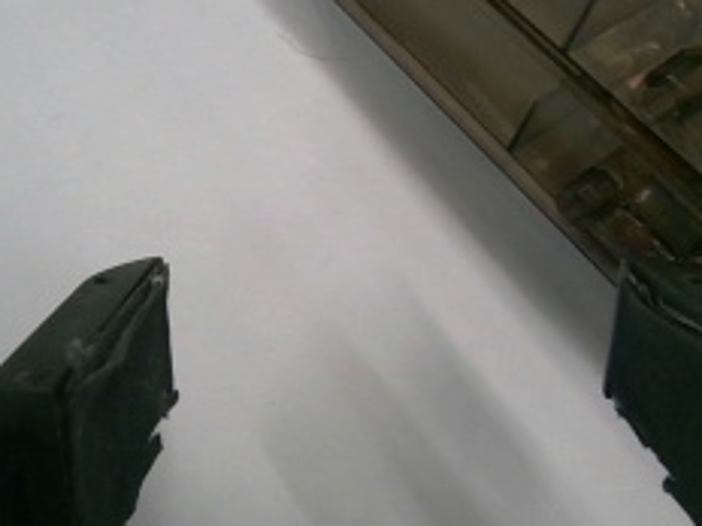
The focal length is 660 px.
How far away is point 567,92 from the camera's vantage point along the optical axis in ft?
0.441

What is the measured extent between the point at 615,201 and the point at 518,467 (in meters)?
0.058

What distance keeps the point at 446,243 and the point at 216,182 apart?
5.5 centimetres

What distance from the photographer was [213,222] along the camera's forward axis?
0.149m

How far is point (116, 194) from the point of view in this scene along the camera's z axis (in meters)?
0.150

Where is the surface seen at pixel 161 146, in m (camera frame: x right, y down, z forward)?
(-0.045, -0.028, 0.157)

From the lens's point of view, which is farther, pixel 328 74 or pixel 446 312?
pixel 328 74

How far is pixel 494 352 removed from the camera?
14.2 cm

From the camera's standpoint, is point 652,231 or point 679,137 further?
point 652,231

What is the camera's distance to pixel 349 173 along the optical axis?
0.159 metres

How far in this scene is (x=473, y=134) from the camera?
166mm

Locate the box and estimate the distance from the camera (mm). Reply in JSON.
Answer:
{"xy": [694, 95], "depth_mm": 106}

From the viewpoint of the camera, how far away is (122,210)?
5.82 inches

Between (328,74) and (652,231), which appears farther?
(328,74)

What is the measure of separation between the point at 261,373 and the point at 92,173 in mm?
63

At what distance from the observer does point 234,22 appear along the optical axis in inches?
6.97

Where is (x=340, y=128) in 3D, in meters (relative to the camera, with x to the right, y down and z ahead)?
(-0.003, -0.034, 0.164)

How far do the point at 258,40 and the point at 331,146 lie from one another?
1.53 inches
